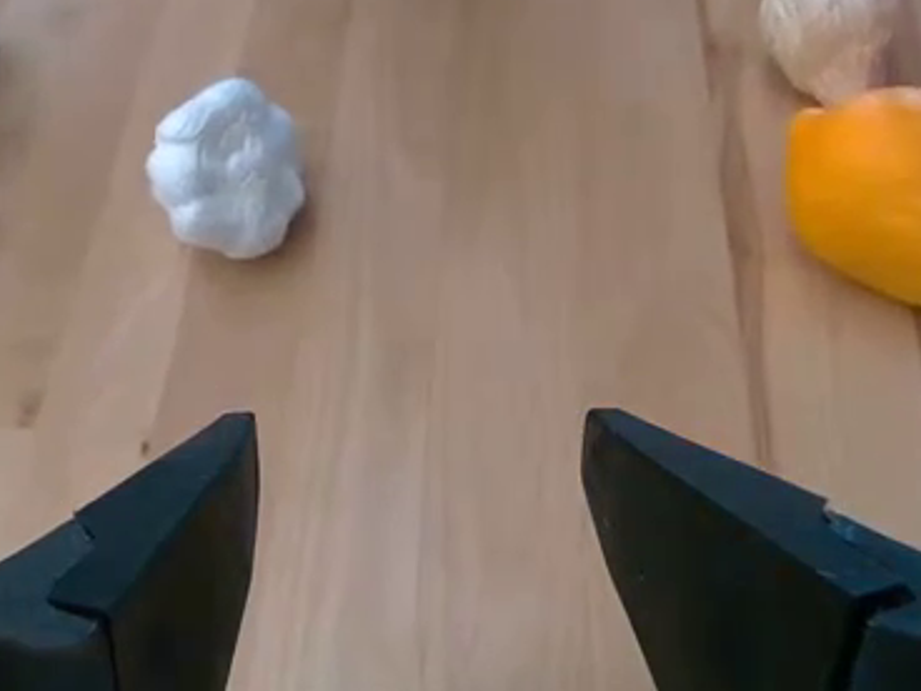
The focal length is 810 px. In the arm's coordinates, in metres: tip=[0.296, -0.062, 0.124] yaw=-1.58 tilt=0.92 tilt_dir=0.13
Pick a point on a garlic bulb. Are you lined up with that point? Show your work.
Garlic bulb: pixel (827, 13)
Spot straight below the gripper: (469, 642)
Gap right in the image ≈ 0.130 m
Gap up in the image ≈ 0.176 m
Image right, in the arm's axes = (cos(yaw), sin(yaw)) = (cos(-1.58), sin(-1.58)) = (-0.009, -1.000)
Image up, in the arm's axes = (-sin(yaw), cos(yaw)) = (1.000, -0.009)
Move = gap right × image right + gap up × image up = 0.130 × (-0.009, -1.000) + 0.176 × (1.000, -0.009) = (0.175, -0.132) m
Goal = tip + move = (0.296, -0.062) + (0.175, -0.132) = (0.471, -0.194) m
Length of the move = √(0.175² + (-0.132)²) = 0.219 m
Lined up (within 0.02 m)? 0.219 ≥ 0.02, so no
